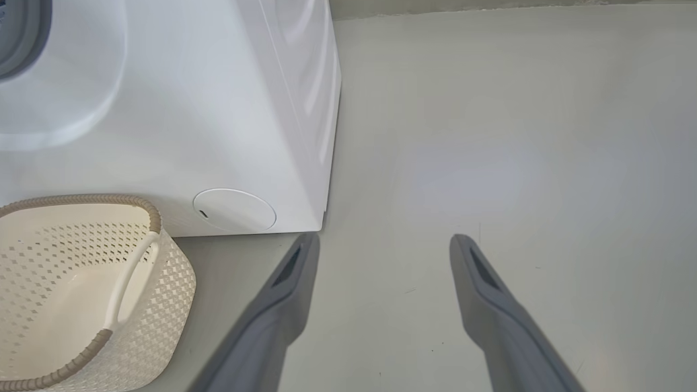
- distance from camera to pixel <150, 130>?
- Roughly 33.3 cm from the viewpoint.
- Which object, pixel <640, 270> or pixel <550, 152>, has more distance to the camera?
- Pixel <550, 152>, I'd say.
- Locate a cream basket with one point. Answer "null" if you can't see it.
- <65, 200>
